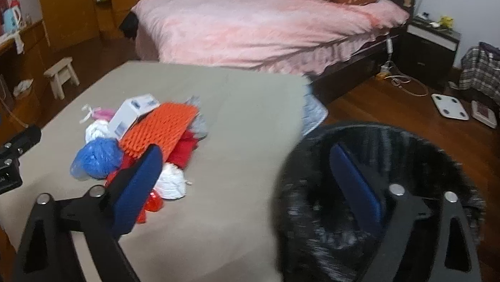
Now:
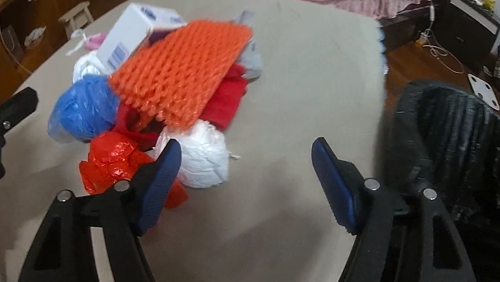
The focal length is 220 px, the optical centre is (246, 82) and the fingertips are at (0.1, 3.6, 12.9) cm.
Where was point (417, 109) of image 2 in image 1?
[314, 149]
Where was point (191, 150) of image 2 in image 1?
[163, 177]
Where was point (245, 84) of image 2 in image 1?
[196, 142]
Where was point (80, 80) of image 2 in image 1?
[93, 140]
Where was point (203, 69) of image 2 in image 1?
[167, 136]
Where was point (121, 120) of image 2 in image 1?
[126, 164]
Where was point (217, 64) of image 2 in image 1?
[175, 132]
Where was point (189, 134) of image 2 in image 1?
[162, 169]
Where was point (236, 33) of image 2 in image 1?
[187, 112]
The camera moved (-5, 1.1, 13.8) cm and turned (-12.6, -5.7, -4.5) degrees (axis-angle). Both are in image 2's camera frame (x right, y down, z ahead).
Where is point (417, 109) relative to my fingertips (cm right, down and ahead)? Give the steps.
Match in image 1: (314, 149)
Lens distortion: too large to triangulate
Depth by eye ≈ 17.6 cm
Right of the camera ≈ 17.7 cm
Down from the camera ≈ 2.8 cm
From the fingertips = (right, down, depth) − fingertips = (17.7, 2.8, 17.6) − (0.1, 3.6, 12.9) = (17.6, -0.8, 4.7) cm
Between the fingers? no
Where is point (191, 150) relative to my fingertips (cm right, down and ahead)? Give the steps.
Match in image 1: (163, 177)
Lens distortion: too large to triangulate
Depth by eye ≈ 13.6 cm
Right of the camera ≈ -3.6 cm
Down from the camera ≈ 4.4 cm
From the fingertips = (right, down, depth) − fingertips = (-3.6, 4.4, 13.6) − (0.1, 3.6, 12.9) = (-3.7, 0.8, 0.7) cm
Between the fingers? maybe
